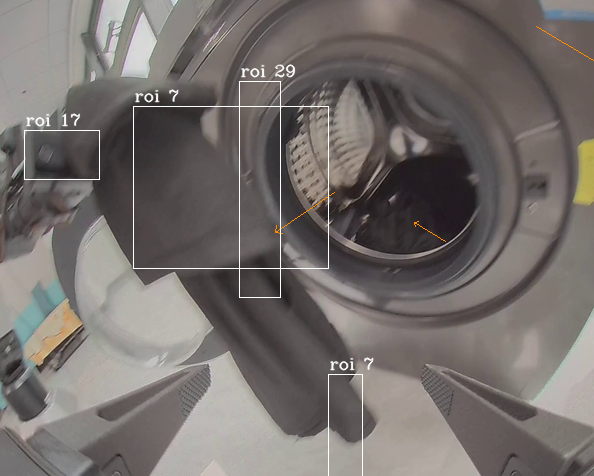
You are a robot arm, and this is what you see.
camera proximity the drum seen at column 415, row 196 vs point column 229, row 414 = drum seen at column 415, row 196
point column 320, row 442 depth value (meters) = 0.400
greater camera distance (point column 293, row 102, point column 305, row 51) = point column 293, row 102
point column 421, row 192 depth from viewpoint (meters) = 0.412
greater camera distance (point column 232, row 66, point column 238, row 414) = point column 238, row 414
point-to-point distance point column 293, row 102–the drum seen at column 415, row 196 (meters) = 0.305
